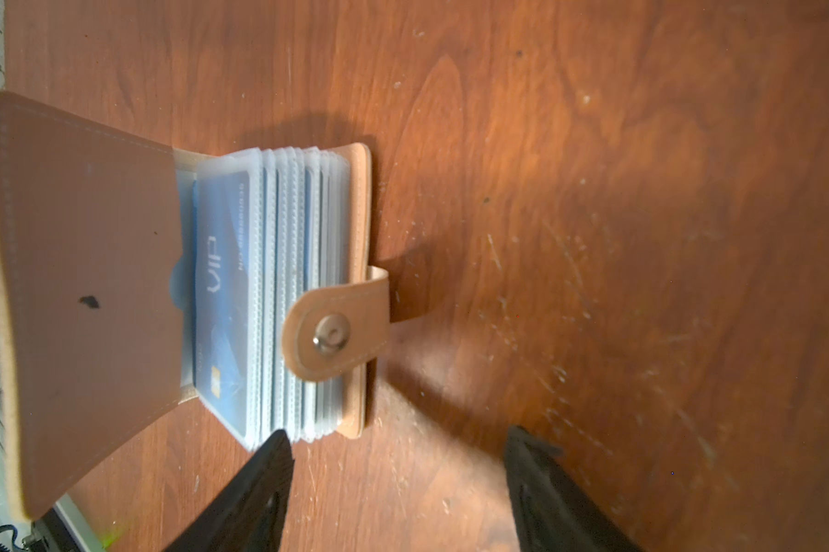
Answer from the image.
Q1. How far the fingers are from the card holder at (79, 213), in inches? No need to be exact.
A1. 4 in

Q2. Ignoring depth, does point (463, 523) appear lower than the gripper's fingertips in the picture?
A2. yes

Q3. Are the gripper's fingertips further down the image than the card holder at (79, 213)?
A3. yes

